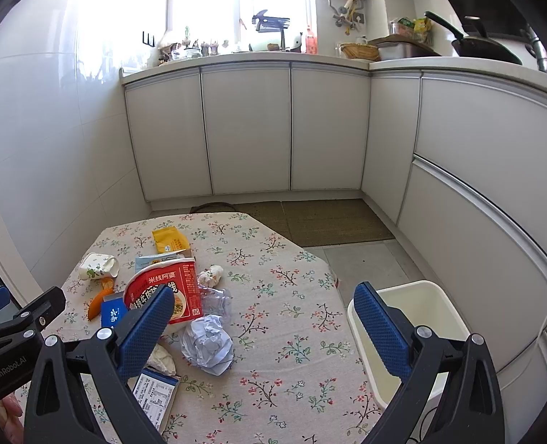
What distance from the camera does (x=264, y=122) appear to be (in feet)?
3.11

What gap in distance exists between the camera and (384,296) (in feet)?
1.18

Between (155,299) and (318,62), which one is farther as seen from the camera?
(318,62)

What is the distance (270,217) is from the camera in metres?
1.09

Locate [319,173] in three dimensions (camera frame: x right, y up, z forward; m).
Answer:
(0.241, 0.252, 1.113)

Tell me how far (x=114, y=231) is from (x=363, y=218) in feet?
3.52

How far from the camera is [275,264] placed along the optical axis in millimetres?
434

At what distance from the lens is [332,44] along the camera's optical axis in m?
1.15

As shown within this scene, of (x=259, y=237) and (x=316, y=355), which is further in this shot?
(x=259, y=237)

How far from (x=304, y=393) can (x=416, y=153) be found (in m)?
0.81

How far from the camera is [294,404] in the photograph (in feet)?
0.68

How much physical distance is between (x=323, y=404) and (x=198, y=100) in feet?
3.58

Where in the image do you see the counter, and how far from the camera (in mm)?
(287, 275), 409 mm

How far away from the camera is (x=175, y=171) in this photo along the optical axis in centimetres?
102.6

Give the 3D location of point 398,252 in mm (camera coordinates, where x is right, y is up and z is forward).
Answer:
(535, -130, 840)

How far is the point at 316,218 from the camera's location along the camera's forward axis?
1.08m

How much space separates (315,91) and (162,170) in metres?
0.84
